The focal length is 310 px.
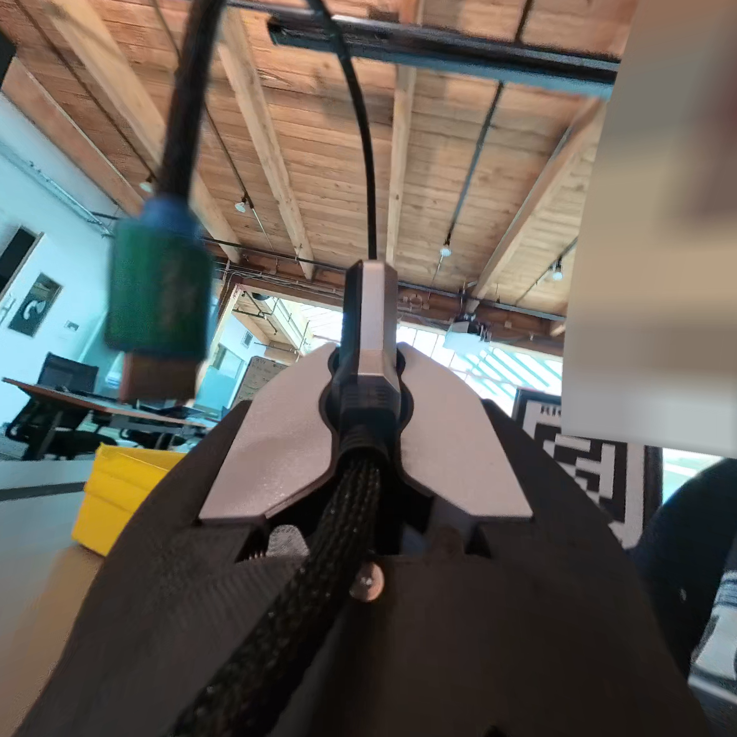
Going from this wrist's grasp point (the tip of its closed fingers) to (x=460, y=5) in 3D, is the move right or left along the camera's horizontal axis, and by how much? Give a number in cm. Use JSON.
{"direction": "right", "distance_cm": 53.2}

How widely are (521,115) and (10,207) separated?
5362mm

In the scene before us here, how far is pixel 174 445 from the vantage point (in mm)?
3426

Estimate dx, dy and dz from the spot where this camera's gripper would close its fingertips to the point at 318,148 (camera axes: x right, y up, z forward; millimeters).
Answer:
(-479, 2077, 2792)

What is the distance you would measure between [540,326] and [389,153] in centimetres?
325.0

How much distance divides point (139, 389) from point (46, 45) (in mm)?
4695

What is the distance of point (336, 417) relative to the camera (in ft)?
0.328

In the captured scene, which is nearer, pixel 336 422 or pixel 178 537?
pixel 178 537

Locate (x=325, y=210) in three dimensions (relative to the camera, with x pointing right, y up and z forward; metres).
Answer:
(-0.513, 1.881, 3.674)

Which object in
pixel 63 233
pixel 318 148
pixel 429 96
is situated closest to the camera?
pixel 429 96

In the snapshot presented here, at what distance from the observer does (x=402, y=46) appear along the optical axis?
1.697 m

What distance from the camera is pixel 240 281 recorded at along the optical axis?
16.324ft

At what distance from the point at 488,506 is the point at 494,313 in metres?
5.049

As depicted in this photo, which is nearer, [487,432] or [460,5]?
[487,432]

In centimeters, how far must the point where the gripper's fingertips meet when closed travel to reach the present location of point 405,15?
247.4

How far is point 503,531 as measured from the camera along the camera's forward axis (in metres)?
0.060

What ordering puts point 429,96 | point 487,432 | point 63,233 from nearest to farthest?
point 487,432 < point 429,96 < point 63,233

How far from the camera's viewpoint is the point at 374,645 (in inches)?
1.69

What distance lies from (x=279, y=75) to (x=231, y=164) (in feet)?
4.095

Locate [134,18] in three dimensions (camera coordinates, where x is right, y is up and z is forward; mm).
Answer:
(-1744, 2607, 2301)

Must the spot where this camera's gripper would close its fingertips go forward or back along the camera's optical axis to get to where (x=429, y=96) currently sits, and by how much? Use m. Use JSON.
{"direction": "forward", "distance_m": 2.129}

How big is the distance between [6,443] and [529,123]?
5.779 metres

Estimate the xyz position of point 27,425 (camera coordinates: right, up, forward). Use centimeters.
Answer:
(-240.5, -40.5, 218.3)

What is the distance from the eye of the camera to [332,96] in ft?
8.042

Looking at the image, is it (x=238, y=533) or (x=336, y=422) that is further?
(x=336, y=422)

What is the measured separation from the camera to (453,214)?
3231 mm

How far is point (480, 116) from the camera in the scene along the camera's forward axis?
2305 millimetres
